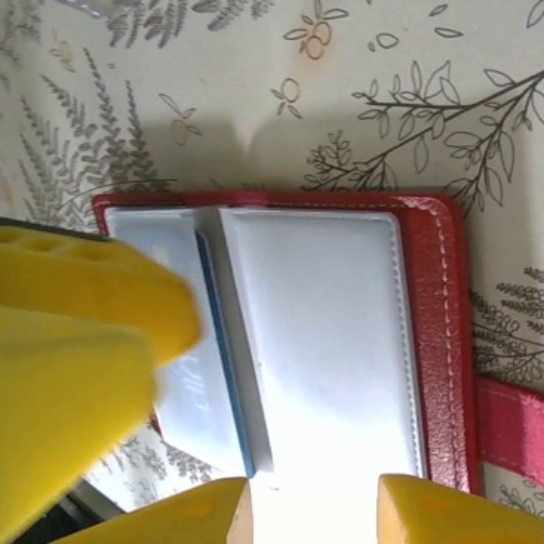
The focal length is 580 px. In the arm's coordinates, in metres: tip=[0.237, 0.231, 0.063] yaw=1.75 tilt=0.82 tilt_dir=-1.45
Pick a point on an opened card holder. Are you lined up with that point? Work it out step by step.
Opened card holder: at (438, 300)
Where the gripper would land if lowered straight down: (470, 391)
Gap right in the picture: about -0.009 m
Gap up in the picture: about 0.019 m
Picture right, in the arm's axes = (cos(yaw), sin(yaw)) = (cos(1.75), sin(1.75)) = (-0.178, 0.984)
Picture up, in the arm's axes = (-sin(yaw), cos(yaw)) = (-0.984, -0.178)
Move = gap right * picture right + gap up * picture up = -0.009 * (-0.178, 0.984) + 0.019 * (-0.984, -0.178) = (-0.017, -0.012) m
New position = tip + move = (0.237, 0.231) + (-0.017, -0.012) = (0.220, 0.219) m
Length of the move = sqrt((-0.017)^2 + (-0.012)^2) = 0.021 m
Lined up (within 0.02 m)? 0.021 >= 0.02, so no
